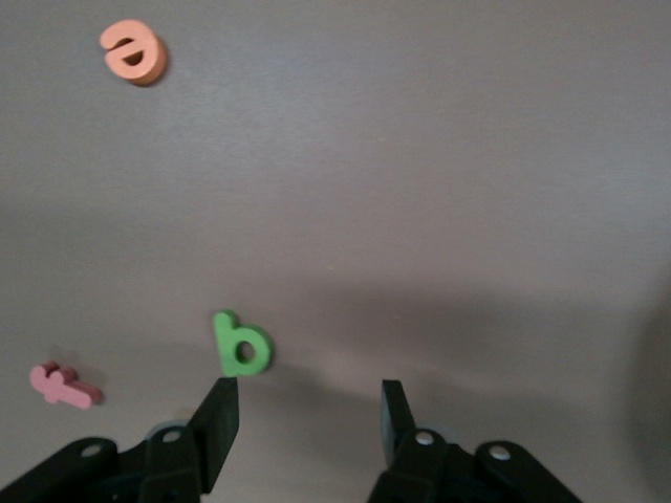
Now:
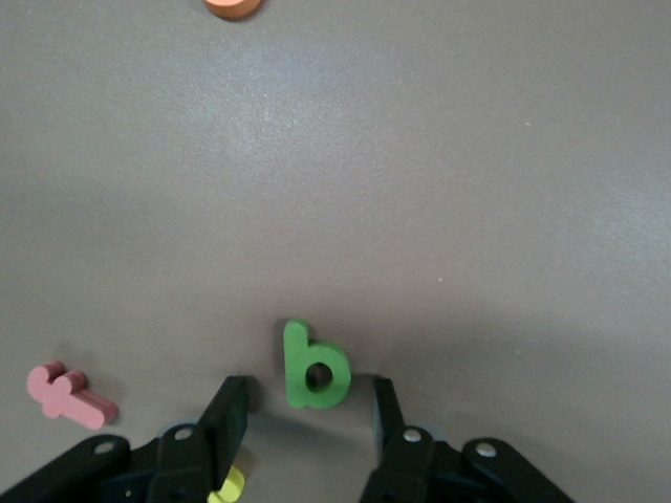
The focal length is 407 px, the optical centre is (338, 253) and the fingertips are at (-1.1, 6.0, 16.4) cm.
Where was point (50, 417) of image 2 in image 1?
[51, 403]
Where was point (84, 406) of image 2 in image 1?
[75, 392]
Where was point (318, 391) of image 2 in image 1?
[246, 362]
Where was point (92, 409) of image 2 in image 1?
[82, 394]
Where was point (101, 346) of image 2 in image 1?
[83, 346]
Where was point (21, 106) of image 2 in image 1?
out of view
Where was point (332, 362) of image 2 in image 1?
[254, 339]
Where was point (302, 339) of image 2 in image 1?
[228, 324]
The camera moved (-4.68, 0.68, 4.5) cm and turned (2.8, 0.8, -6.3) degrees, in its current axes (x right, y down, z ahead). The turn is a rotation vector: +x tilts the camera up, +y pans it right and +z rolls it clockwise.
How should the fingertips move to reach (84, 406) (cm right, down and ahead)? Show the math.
Match in image 1: (75, 392)
Lens distortion: small
Corrected for the turn = (75, 392) rotated by (-2.8, -0.8, 6.3) degrees = (47, 385)
Shift in x = 47 - 84 = -37 px
Pixels from centre = 47 - 338 = -291 px
Depth = (focal length * move right - pixels from centre * move ahead) / shift = (407 * (-4.68) - (-291) * 4.5) / (-37) = (-1904.76 - (-1309.5)) / (-37) = -595.26 / (-37) = 16.1 cm
Right of the camera = (x - centre x) * depth / focal length = (84 - 338) * 16.1 / 407 = -10.0 cm
Down from the camera = (y - centre y) * depth / focal length = (406 - 253) * 16.1 / 407 = 6.1 cm
From the fingertips = (right, down, depth) - fingertips = (-10.0, 6.1, 16.1) - (-1.1, 6.0, 16.4) = (-8.9, 0.1, -0.3) cm
Would the fingertips close on that exact spot? no
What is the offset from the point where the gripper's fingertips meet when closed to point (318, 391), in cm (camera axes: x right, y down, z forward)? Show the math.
Match in image 1: (246, 362)
Lens distortion: small
Corrected for the turn = (246, 362) rotated by (-2.8, -0.8, 6.3) degrees = (226, 373)
Shift in x = 226 - 318 = -92 px
Pixels from centre = 226 - 338 = -112 px
Depth = (focal length * move right - pixels from centre * move ahead) / shift = (407 * (-4.68) - (-112) * 4.5) / (-92) = (-1904.76 - (-504)) / (-92) = -1400.76 / (-92) = 15.2 cm
Right of the camera = (x - centre x) * depth / focal length = (318 - 338) * 15.2 / 407 = -0.7 cm
Down from the camera = (y - centre y) * depth / focal length = (391 - 253) * 15.2 / 407 = 5.2 cm
From the fingertips = (right, down, depth) - fingertips = (-0.7, 5.2, 15.2) - (-1.1, 6.0, 16.4) = (0.4, -0.8, -1.2) cm
Would the fingertips close on that exact spot? yes
